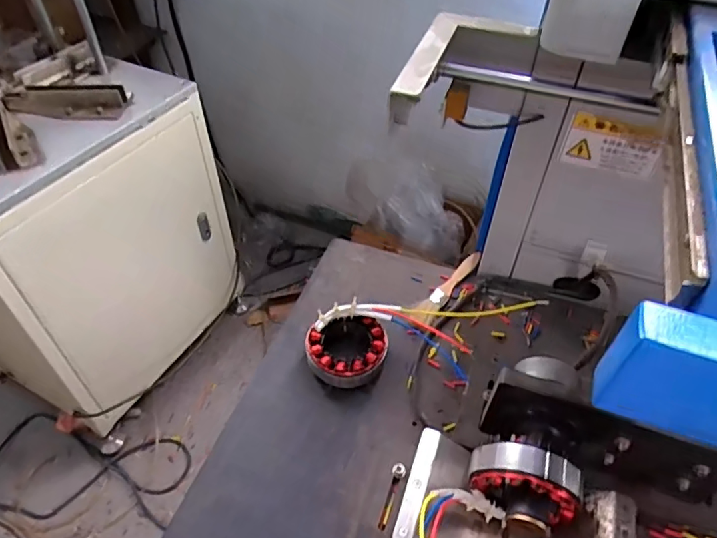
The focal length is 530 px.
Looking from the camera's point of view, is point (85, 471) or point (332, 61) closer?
point (85, 471)

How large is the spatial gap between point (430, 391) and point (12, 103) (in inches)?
38.64

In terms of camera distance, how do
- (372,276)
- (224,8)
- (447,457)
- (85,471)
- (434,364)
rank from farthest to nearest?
(224,8) > (85,471) > (372,276) > (434,364) > (447,457)

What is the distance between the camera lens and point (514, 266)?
2.145 ft

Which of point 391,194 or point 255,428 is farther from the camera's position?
point 391,194

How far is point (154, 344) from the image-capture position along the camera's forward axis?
130.8cm

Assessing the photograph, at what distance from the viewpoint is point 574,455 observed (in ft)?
1.50

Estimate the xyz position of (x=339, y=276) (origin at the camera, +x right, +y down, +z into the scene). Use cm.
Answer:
(-2.4, 1.0, 67.4)

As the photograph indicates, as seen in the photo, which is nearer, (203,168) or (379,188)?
(203,168)

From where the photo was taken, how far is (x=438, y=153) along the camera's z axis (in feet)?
4.44

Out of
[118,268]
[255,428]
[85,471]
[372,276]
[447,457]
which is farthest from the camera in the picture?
[85,471]

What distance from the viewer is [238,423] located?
0.54 metres

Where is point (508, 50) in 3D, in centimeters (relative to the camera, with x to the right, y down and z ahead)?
(13.3, -19.4, 46.8)

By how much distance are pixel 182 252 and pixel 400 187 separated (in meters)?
0.58

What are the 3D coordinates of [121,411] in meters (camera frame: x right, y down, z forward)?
(-0.569, 0.342, 1.264)

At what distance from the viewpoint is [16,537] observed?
48.11 inches

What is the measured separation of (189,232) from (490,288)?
85.0 centimetres

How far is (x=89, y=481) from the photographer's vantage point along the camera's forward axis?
129.2 cm

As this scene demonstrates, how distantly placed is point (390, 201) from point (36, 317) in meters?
0.84

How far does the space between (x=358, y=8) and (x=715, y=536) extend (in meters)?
2.03

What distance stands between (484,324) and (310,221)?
1268 mm

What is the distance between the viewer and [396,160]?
1.37 meters

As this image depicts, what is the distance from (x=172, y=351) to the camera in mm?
1391
